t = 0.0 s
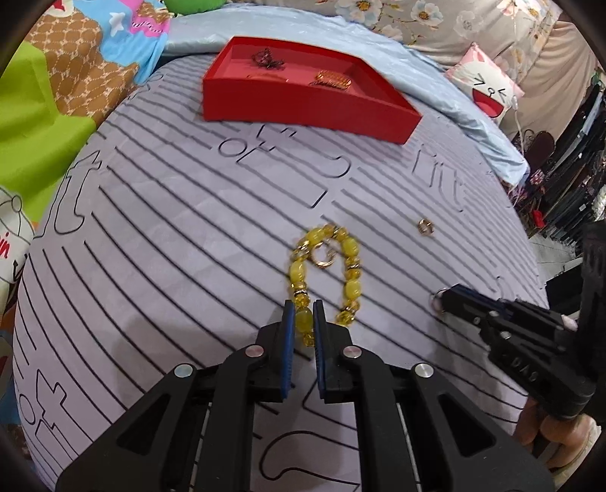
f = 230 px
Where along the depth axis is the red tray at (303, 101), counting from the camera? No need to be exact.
approximately 196 millimetres

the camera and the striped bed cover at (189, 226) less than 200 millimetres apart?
yes

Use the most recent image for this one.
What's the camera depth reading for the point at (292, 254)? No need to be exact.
approximately 153 millimetres

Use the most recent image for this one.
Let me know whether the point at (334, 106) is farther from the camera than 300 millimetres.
no

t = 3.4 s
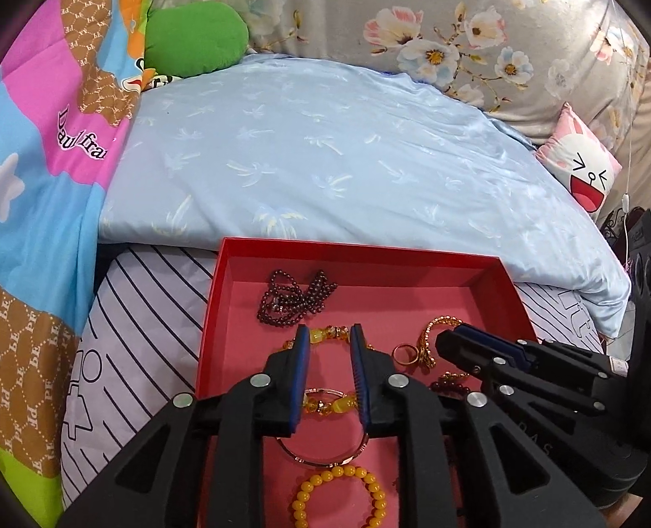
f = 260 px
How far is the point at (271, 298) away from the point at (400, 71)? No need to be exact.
approximately 911 millimetres

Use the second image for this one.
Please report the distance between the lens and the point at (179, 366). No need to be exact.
approximately 148 millimetres

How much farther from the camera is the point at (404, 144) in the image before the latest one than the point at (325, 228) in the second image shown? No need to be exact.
66 millimetres

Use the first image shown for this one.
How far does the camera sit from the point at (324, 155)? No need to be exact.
approximately 209 millimetres

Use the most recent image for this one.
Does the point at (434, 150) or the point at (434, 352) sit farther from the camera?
the point at (434, 150)

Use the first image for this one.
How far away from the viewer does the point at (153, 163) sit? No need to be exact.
approximately 159 millimetres

